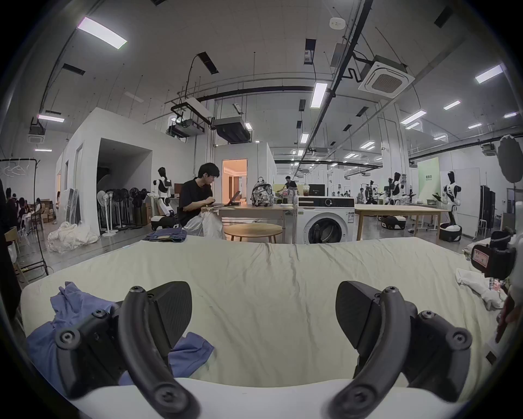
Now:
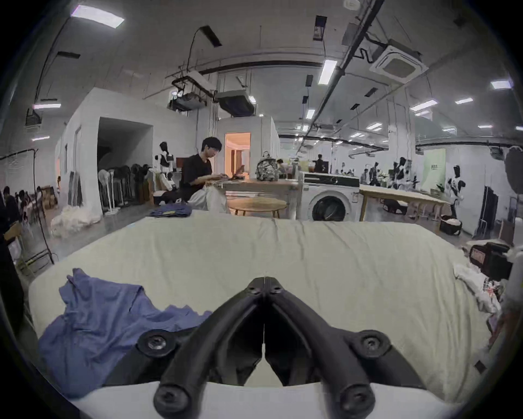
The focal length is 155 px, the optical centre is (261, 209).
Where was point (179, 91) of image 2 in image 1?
[178, 117]
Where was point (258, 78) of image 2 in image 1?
[253, 104]
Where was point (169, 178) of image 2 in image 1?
[167, 204]
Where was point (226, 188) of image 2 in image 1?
[222, 214]
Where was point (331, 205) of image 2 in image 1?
[328, 227]
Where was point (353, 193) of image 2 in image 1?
[348, 214]
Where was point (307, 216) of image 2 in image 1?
[303, 239]
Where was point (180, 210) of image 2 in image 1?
[175, 234]
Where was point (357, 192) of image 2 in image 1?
[352, 212]
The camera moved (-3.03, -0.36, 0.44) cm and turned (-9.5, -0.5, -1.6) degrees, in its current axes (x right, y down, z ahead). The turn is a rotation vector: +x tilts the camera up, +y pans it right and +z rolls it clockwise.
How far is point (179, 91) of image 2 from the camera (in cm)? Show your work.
In image 1: (178, 117)
Lens distortion: too large to triangulate
Estimated depth ≈ 383.0 cm
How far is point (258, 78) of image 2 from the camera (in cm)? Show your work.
In image 1: (253, 104)
Lens distortion: too large to triangulate
Estimated depth ≈ 520.6 cm
